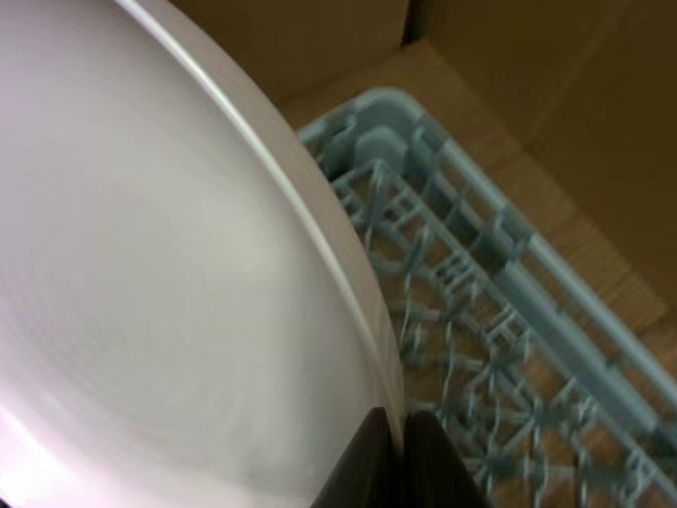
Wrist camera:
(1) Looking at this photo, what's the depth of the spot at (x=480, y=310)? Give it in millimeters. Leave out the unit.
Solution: 406
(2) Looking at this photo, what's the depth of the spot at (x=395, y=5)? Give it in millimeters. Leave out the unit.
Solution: 467
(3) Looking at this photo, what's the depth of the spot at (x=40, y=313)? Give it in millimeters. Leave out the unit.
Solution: 156
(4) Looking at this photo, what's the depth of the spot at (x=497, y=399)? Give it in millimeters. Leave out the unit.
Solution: 388
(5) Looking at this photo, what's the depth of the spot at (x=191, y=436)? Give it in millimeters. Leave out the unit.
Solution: 162
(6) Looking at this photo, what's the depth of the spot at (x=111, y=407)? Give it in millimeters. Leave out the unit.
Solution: 166
